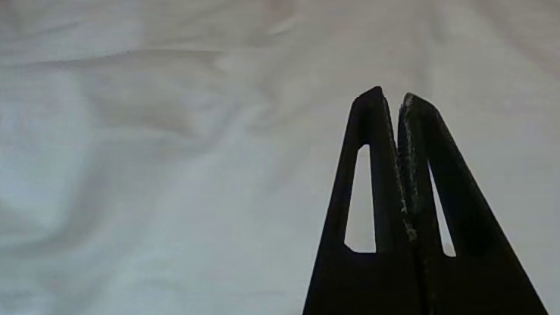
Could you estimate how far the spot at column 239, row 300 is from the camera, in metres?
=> 0.345 meters
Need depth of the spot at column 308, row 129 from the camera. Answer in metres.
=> 0.362 meters
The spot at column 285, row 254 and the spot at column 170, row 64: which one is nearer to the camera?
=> the spot at column 285, row 254
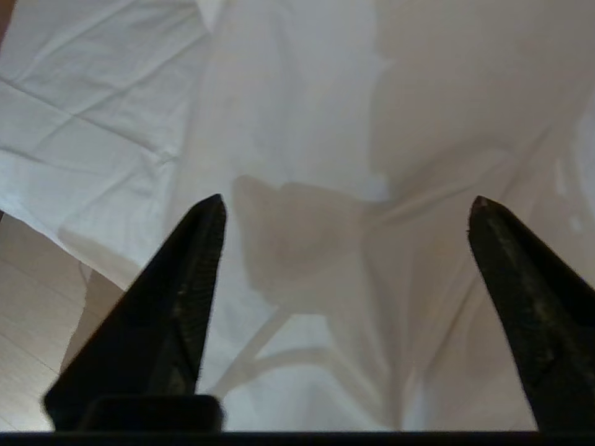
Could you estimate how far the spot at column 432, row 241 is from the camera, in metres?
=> 0.288 meters
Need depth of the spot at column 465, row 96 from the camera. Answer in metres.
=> 0.275 meters
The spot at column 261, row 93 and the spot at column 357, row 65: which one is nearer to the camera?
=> the spot at column 357, row 65
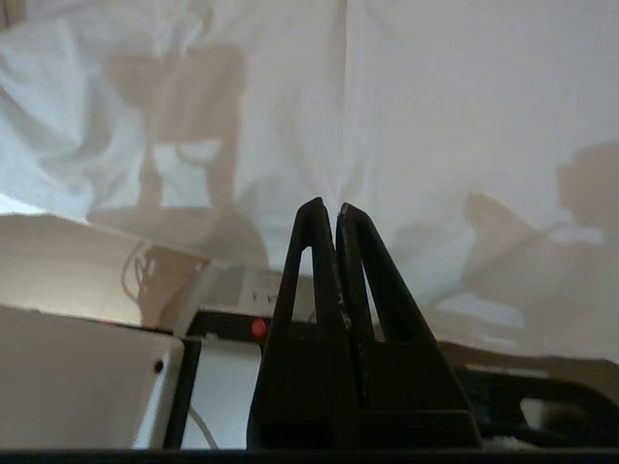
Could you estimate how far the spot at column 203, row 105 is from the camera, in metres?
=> 0.366 meters
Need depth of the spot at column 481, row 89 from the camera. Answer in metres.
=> 0.261 meters
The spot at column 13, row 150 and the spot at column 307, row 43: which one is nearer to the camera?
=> the spot at column 307, row 43
